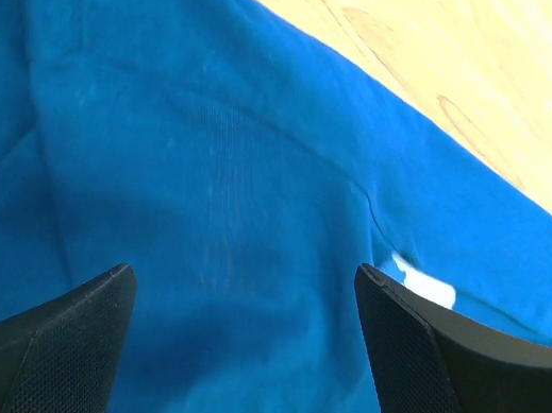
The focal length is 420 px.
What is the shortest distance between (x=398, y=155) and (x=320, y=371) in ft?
0.456

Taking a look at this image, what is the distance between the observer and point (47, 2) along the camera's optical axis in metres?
0.143

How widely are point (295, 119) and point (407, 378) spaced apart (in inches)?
4.97

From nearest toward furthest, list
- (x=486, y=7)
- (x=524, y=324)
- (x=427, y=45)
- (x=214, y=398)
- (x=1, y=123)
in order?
(x=1, y=123), (x=214, y=398), (x=427, y=45), (x=486, y=7), (x=524, y=324)

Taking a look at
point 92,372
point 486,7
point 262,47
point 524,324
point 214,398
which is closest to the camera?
point 92,372

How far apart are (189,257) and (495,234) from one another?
0.268 m

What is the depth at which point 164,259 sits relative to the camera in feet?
0.615

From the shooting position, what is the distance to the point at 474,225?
1.072 feet

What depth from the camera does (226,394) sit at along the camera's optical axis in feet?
0.719

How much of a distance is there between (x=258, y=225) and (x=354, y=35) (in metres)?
0.118

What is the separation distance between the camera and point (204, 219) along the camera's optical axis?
19.6 centimetres

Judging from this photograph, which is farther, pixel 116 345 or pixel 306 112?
pixel 306 112

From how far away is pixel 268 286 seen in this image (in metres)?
0.224

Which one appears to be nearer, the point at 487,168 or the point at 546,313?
the point at 487,168

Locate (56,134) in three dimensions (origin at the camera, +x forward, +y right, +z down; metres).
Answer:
(0.156, -0.084, -0.028)

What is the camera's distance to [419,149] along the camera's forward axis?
26.0 centimetres

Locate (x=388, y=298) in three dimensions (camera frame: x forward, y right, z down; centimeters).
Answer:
(11.2, 3.0, 2.5)

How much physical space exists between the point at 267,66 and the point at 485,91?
0.669 feet

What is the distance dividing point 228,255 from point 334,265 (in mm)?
65

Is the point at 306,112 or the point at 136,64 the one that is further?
the point at 306,112

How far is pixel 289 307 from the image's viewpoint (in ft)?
0.768

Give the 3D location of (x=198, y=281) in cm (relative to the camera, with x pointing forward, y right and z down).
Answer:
(19.8, -3.7, 3.6)

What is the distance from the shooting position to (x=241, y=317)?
0.711 ft
